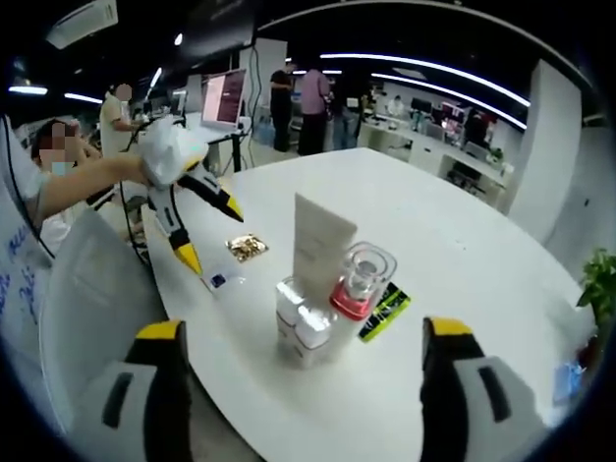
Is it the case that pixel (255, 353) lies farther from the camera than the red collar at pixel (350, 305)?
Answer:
yes
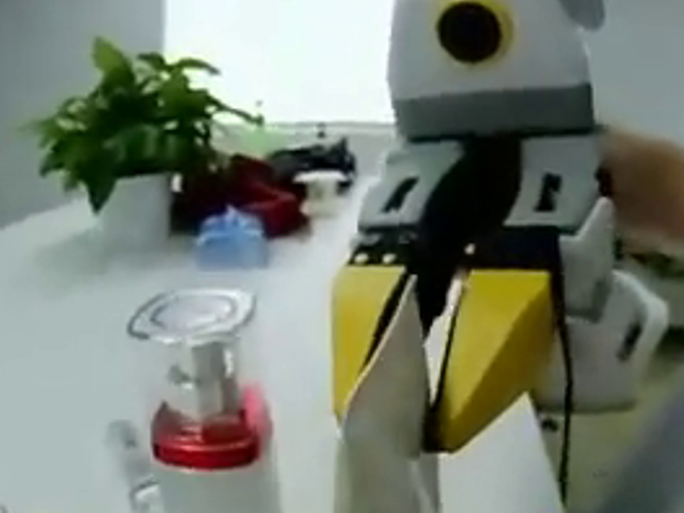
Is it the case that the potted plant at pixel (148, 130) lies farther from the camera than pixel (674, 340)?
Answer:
no
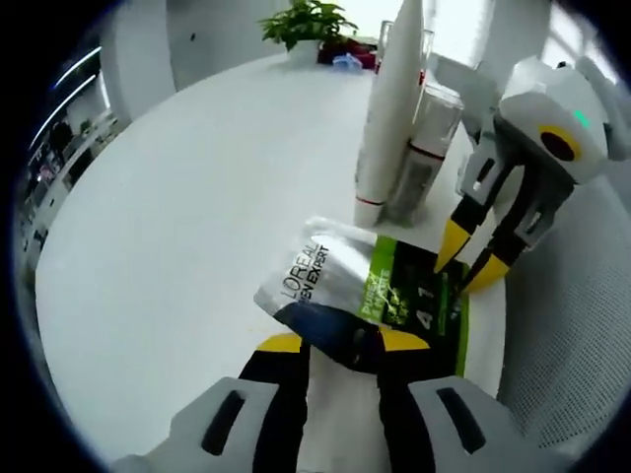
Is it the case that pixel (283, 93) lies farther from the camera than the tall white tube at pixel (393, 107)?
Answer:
yes
